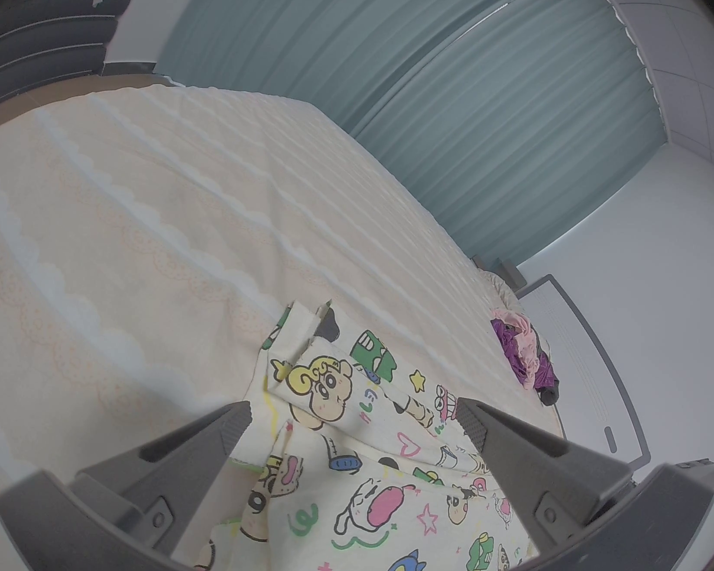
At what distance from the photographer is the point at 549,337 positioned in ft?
4.063

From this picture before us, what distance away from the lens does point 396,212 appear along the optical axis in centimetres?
61.4

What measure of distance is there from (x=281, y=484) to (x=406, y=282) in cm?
31.2

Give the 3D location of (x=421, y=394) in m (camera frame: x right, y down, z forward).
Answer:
(0.062, 0.104, 0.198)

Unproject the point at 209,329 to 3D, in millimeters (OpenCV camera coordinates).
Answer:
(-84, 24, 111)

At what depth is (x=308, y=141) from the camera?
0.475 m

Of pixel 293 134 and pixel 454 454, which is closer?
pixel 454 454

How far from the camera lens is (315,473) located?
0.099 meters

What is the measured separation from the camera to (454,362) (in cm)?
31.5

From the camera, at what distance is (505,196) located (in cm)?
142.9

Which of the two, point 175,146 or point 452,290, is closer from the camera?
point 175,146

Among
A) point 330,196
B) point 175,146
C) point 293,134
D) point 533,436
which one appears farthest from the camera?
point 293,134

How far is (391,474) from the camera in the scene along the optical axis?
12.0 centimetres

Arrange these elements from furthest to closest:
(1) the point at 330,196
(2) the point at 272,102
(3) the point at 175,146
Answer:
1. (2) the point at 272,102
2. (1) the point at 330,196
3. (3) the point at 175,146

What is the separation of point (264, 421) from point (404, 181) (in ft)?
5.287

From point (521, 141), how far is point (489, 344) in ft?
4.940

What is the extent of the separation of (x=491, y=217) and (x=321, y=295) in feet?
5.968

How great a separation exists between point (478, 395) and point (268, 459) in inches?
13.28

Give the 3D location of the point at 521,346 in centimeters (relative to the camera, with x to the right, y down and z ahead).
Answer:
(59.3, 21.5, 68.0)

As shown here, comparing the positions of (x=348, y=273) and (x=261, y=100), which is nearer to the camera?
(x=348, y=273)

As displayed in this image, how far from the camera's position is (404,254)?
0.434m

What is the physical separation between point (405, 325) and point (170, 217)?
260 mm

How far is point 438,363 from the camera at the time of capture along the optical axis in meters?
0.274
